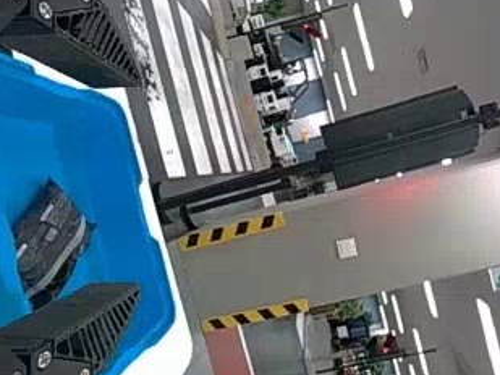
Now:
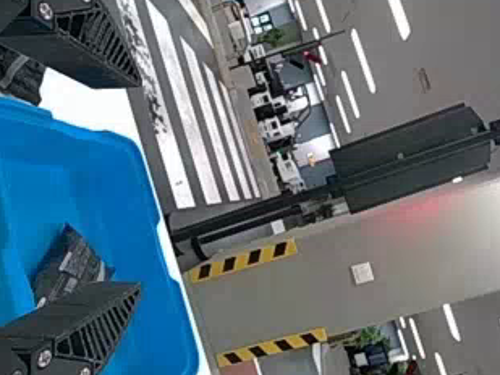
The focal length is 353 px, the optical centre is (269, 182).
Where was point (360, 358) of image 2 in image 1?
[341, 330]
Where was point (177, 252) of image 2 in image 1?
[165, 219]
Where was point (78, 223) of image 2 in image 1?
[61, 179]
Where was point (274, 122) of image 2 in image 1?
[270, 95]
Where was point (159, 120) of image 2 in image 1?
[152, 87]
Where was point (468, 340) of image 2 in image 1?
[444, 317]
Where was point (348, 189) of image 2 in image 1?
[336, 165]
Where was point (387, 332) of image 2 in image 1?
[369, 307]
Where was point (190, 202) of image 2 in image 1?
[180, 172]
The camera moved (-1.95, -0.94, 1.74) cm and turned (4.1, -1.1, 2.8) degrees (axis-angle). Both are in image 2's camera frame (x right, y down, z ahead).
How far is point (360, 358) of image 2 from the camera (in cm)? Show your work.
In image 1: (341, 330)
Lens distortion: small
With the camera's turn undone = (341, 330) rotated by (-4.1, 1.1, -2.8) degrees = (359, 357)
Parallax in x = 359 − 360 = -1 px, too small to triangulate
Depth by eye ≈ 860.9 cm
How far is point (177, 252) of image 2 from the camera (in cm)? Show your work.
In image 1: (165, 219)
Lens distortion: small
With the camera's turn undone = (165, 219) rotated by (-4.1, 1.1, -2.8) degrees = (174, 249)
Parallax in x = 174 − 177 = -3 px, too small to triangulate
Depth by eye ≈ 246.3 cm
